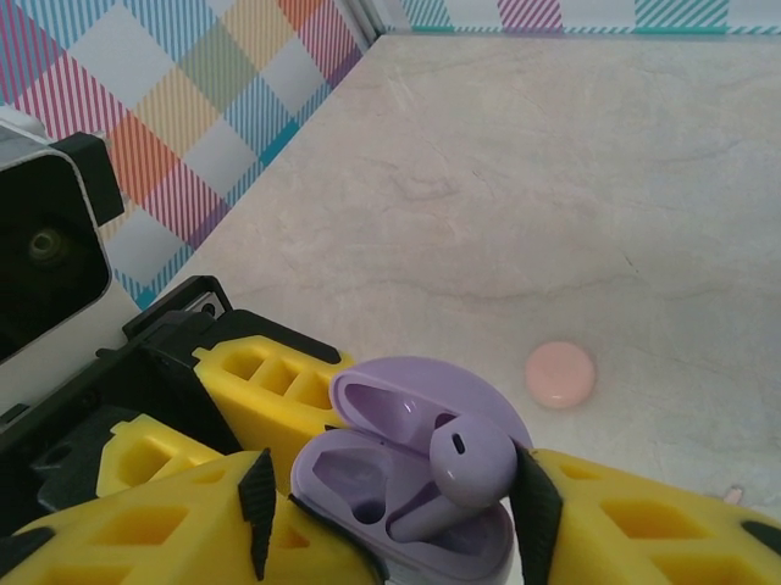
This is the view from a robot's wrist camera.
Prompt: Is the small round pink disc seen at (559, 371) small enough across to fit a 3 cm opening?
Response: Nope.

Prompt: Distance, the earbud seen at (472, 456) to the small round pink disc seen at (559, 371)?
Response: About 28.3 cm.

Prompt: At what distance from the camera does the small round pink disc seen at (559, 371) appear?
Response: About 34.3 cm.

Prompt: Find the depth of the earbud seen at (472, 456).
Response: About 8.3 cm.

